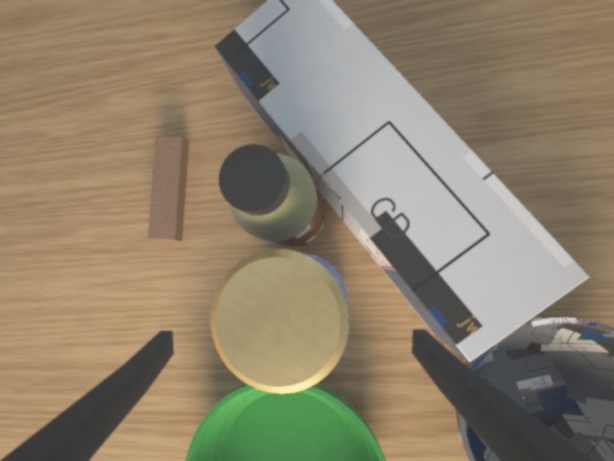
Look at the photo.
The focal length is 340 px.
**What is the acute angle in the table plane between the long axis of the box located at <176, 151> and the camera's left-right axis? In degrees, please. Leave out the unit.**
88

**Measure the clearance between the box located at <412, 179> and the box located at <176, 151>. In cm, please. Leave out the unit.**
6.3

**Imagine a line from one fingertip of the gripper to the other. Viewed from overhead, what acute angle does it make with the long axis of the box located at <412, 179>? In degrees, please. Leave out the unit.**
53

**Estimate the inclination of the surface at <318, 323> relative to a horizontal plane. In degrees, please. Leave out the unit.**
0

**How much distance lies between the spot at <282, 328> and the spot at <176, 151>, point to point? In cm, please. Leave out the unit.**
19.9

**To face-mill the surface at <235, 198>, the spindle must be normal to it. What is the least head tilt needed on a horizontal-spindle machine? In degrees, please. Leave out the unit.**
90

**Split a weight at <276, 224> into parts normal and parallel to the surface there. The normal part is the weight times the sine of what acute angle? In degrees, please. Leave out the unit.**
23

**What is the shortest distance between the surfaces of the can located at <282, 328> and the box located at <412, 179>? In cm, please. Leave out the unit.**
2.8

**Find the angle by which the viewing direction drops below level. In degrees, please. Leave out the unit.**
82

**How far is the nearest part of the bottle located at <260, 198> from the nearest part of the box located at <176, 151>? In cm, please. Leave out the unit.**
7.4

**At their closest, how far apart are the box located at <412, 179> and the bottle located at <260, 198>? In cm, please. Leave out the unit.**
0.5

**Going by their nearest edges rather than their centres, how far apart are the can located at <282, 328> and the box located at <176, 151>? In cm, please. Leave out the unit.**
8.4

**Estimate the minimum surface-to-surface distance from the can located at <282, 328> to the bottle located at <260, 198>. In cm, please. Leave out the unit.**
0.6

